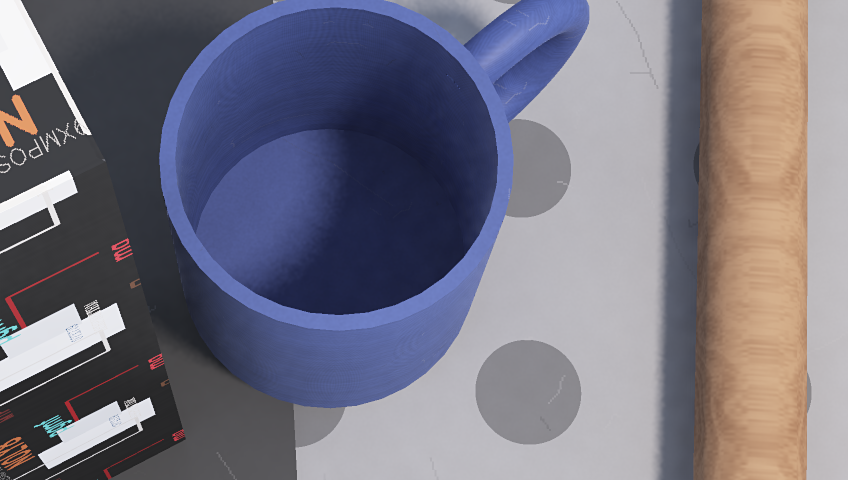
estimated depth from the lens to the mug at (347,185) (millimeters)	455
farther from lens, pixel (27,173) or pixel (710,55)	pixel (710,55)
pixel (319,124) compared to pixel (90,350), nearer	pixel (90,350)
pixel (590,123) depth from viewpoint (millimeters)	469
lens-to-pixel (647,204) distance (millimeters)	464
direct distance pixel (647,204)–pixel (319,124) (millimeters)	79
